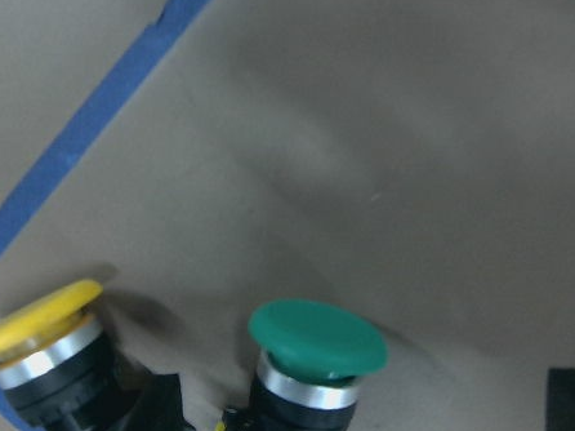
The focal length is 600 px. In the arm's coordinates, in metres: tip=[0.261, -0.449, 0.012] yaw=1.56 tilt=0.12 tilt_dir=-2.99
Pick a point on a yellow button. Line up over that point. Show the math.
Yellow button: pixel (56, 307)
Spot straight below the gripper: (359, 384)
Error right in the image ≈ -0.081 m
Error up in the image ≈ 0.023 m
Image right, in the arm's axes = (cos(yaw), sin(yaw)) = (cos(1.56), sin(1.56)) = (0.011, 1.000)
Image up, in the arm's axes = (-sin(yaw), cos(yaw)) = (-1.000, 0.011)
Move = error right · image right + error up · image up = -0.081 · (0.011, 1.000) + 0.023 · (-1.000, 0.011) = (-0.024, -0.081) m
New position = tip + move = (0.261, -0.449) + (-0.024, -0.081) = (0.237, -0.530) m
Length of the move = √((-0.024)² + (-0.081)²) = 0.084 m
Lined up before the move (within 0.02 m)? 0.084 ≥ 0.02, so no
